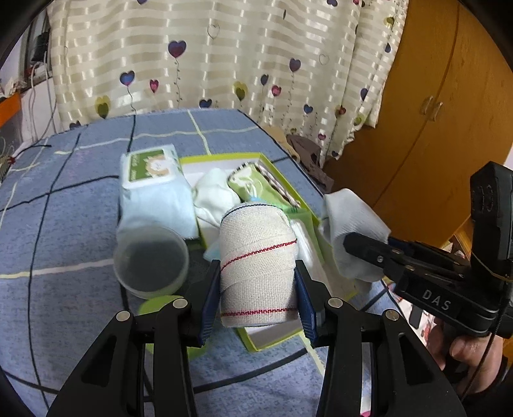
Find the distance between the cream bandage roll at pixel (258, 260) and the camera.
(A) 9.8 centimetres
(B) 2.4 centimetres
(C) 1.2 centimetres
(D) 4.8 centimetres
-> A
the cream bandage roll at pixel (258, 260) how wide
(A) 4.1 centimetres
(B) 2.3 centimetres
-> A
what is distance of the green tray at pixel (221, 157) to the camera
(A) 32.2 centimetres
(B) 3.7 centimetres
(C) 15.6 centimetres
(D) 7.5 centimetres
-> A
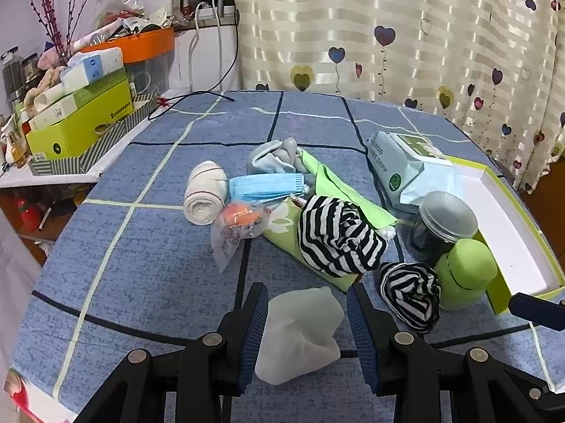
Find the distance between the counter at pixel (148, 262) and the camera.
(A) 22.8 centimetres
(B) 44.2 centimetres
-> A
the blue face mask at pixel (265, 189) how wide
(A) 3.2 centimetres
(B) 5.3 centimetres
-> A
what is distance of the blue face mask at pixel (265, 189) to the camera
(A) 27.3 centimetres
(B) 57.5 centimetres
(C) 13.0 centimetres
-> A
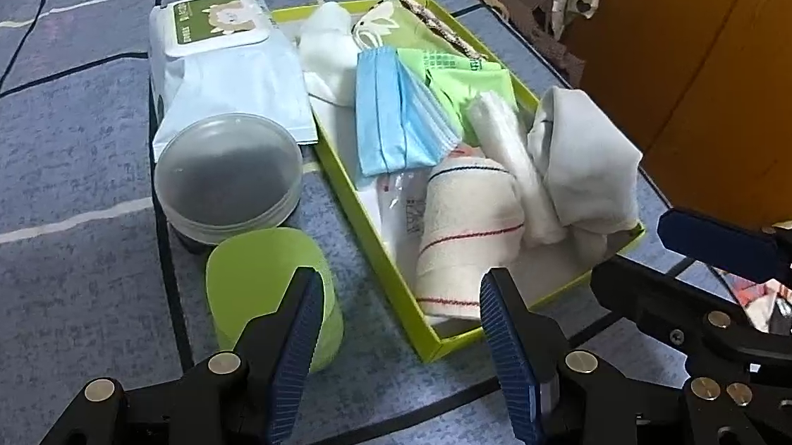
Find the distance between the green cup at pixel (260, 289) and the camera.
(A) 26.6 centimetres
(B) 15.0 centimetres
-> B
what is distance of the cream bandage roll at pixel (465, 233) to the camera
(A) 11.9 centimetres
(B) 19.2 centimetres
(C) 7.3 centimetres
(D) 4.5 centimetres
-> B
